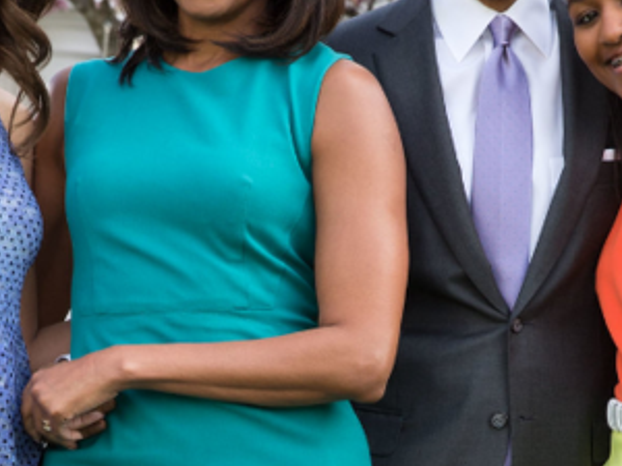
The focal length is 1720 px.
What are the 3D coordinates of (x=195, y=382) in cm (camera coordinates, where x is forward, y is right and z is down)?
(275, -18, 24)

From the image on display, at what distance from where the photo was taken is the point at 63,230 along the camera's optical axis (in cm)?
317

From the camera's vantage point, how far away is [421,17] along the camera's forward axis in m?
3.34

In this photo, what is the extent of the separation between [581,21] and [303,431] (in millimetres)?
866

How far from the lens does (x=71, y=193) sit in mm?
2965

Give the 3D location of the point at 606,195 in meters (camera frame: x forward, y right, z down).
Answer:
(3.16, 0.54, -0.07)

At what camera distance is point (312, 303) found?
293 cm

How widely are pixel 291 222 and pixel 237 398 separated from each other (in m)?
0.31

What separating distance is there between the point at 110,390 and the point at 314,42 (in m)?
0.71

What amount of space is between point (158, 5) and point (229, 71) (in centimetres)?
21

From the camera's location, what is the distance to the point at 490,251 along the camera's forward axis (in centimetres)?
316

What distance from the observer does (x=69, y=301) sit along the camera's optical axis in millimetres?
3220

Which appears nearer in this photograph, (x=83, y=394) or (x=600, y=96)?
(x=83, y=394)

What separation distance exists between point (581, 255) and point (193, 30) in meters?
0.81

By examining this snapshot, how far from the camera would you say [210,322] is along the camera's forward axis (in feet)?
9.29

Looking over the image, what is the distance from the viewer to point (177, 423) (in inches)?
110

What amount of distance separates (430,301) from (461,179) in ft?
0.76

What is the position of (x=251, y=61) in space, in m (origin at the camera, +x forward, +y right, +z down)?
(2.99, -0.10, -0.30)

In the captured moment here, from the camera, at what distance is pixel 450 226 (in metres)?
3.13
